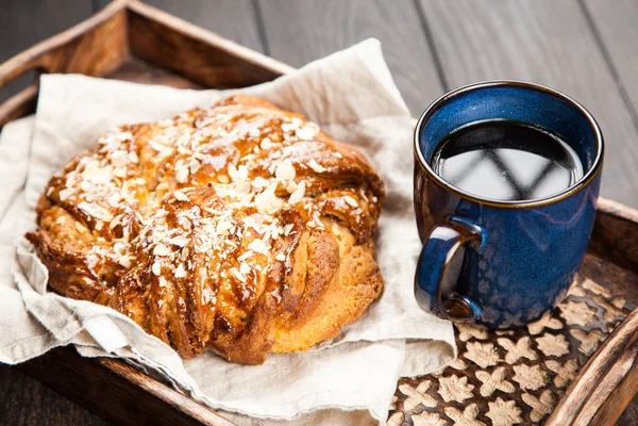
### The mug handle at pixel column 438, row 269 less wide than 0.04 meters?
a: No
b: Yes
b: Yes

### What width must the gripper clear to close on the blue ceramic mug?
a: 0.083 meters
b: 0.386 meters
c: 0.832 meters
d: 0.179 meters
a: 0.083 meters

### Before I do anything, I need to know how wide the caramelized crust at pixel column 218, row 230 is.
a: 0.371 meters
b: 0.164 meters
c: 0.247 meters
b: 0.164 meters

